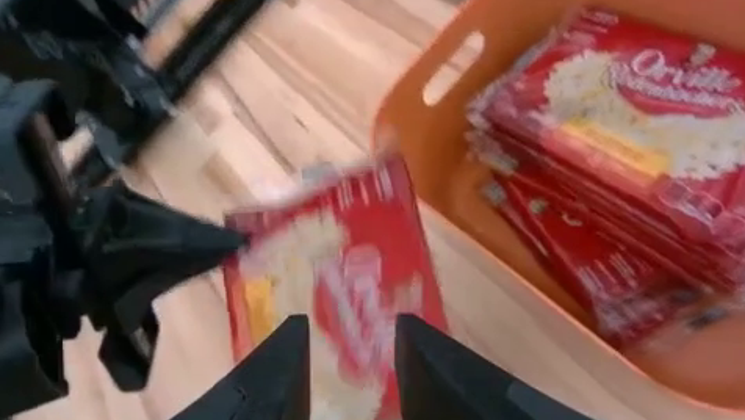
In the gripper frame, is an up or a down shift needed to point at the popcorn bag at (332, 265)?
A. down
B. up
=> A.
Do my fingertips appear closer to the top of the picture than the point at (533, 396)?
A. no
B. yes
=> B.
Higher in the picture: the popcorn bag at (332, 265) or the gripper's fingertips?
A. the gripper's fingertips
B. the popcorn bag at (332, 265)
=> B.
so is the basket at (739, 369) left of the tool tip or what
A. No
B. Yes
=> A.
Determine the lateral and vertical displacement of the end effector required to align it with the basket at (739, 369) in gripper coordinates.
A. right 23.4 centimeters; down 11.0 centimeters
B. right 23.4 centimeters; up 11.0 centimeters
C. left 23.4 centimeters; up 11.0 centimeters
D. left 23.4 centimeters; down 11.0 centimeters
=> A.
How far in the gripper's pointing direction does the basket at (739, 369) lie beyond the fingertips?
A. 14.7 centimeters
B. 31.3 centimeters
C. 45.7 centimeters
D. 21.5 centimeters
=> A.
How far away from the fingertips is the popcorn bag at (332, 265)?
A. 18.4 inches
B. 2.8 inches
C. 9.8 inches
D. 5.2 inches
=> D.
